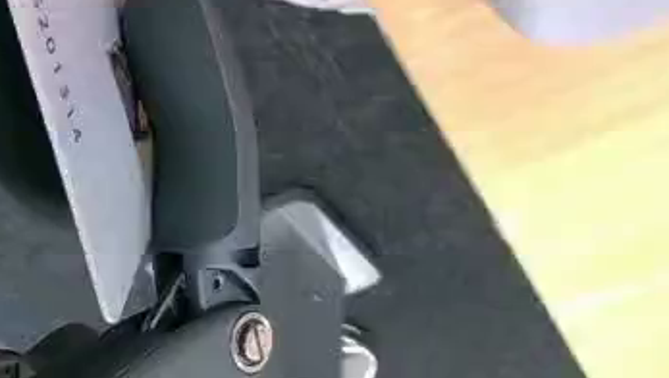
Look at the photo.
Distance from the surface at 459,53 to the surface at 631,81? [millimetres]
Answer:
It's about 42 mm.
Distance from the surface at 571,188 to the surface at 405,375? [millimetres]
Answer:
It's about 1695 mm.
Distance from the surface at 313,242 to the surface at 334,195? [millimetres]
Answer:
It's about 94 mm.
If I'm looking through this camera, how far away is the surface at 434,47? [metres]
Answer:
It's roughly 0.187 m from the lens.
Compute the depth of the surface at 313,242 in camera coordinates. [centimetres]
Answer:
Around 142.0 cm.
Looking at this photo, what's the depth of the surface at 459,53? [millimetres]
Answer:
It's 189 mm away.
